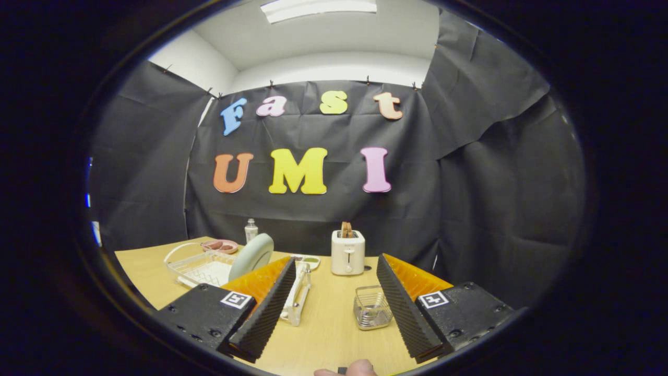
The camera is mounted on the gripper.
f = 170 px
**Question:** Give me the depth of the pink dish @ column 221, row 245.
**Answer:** about 70.1 centimetres

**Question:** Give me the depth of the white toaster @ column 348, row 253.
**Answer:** about 56.3 centimetres

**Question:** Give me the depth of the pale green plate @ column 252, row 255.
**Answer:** about 30.7 centimetres

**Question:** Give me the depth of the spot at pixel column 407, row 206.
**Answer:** about 94.9 centimetres

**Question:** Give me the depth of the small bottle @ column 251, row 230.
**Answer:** about 66.5 centimetres

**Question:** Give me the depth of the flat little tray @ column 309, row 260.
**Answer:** about 70.1 centimetres

